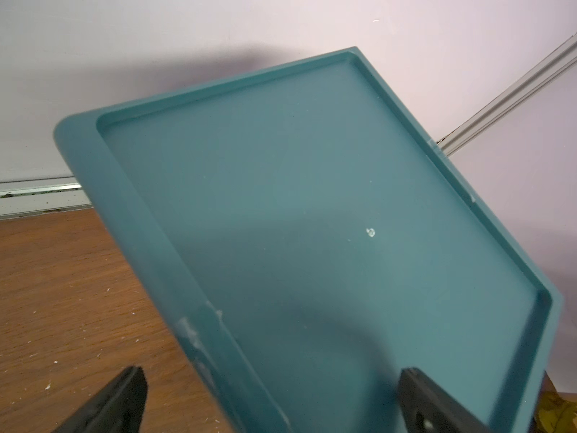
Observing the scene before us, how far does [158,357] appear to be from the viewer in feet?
0.810

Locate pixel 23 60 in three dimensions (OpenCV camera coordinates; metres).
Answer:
(-0.200, -0.110, 0.178)

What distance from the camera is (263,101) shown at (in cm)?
13.2

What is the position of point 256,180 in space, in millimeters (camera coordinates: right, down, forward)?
(-15, -15, 112)

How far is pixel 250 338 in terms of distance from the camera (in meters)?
0.083

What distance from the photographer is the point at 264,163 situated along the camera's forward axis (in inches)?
4.62

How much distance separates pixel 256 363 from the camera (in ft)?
0.263

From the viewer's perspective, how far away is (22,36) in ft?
0.549

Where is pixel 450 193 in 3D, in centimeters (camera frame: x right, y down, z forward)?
(10.5, -1.4, 16.4)

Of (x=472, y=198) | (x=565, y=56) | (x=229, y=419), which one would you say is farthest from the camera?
(x=565, y=56)

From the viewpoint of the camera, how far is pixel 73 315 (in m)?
0.236

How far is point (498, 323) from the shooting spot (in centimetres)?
13.3

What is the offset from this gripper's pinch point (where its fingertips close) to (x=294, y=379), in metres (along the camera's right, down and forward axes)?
(0.006, -0.001, -0.010)

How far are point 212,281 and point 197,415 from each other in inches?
9.33

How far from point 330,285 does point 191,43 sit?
0.737 ft

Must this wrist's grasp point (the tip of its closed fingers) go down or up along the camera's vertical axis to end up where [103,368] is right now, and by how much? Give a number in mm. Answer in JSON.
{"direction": "down", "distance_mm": 87}

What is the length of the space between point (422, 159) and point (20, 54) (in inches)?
11.70

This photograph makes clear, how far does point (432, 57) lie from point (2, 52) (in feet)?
1.455

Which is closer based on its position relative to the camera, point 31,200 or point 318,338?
point 318,338

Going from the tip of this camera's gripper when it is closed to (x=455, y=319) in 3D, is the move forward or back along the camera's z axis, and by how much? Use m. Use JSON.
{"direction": "forward", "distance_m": 0.030}

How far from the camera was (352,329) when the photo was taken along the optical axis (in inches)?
3.93

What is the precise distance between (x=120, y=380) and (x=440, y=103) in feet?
1.784

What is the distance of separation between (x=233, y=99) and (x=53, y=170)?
283 mm

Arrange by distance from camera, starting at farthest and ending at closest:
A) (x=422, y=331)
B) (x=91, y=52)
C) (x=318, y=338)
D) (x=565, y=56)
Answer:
(x=565, y=56), (x=91, y=52), (x=422, y=331), (x=318, y=338)

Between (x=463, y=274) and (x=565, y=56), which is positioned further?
(x=565, y=56)

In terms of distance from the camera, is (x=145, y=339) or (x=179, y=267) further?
(x=145, y=339)

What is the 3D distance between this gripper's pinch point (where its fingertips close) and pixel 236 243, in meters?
0.047
